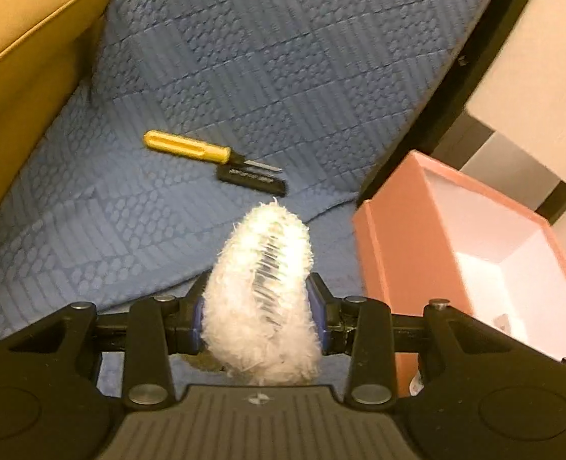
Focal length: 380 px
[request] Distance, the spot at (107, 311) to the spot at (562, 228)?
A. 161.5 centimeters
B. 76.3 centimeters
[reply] B
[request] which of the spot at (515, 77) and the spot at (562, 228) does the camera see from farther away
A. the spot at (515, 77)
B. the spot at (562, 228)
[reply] B
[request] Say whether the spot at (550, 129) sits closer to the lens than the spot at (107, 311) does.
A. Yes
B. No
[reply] B
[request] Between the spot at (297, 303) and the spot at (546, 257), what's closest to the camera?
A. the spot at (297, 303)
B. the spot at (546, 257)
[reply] A
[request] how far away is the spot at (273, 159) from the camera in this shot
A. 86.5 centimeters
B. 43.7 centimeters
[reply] B
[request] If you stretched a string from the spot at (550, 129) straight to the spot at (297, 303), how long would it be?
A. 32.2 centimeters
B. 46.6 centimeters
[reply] B
